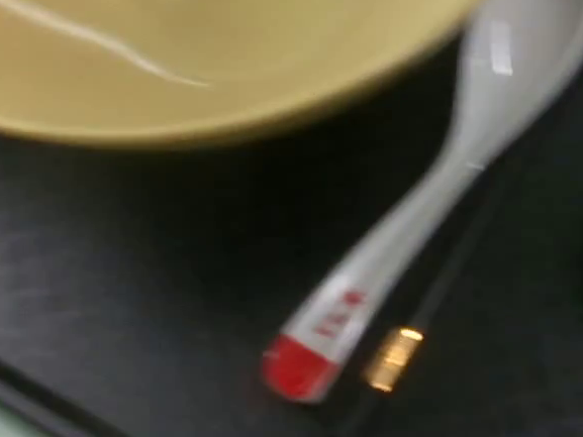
The distance between the lens and the spot at (573, 99) is 30cm.
The straight-line distance between the spot at (555, 231) and the spot at (573, 99) is 5cm.
The picture puts the spot at (146, 362) at a depth of 28cm.
Looking through the camera, the spot at (4, 289) is about 31cm away.
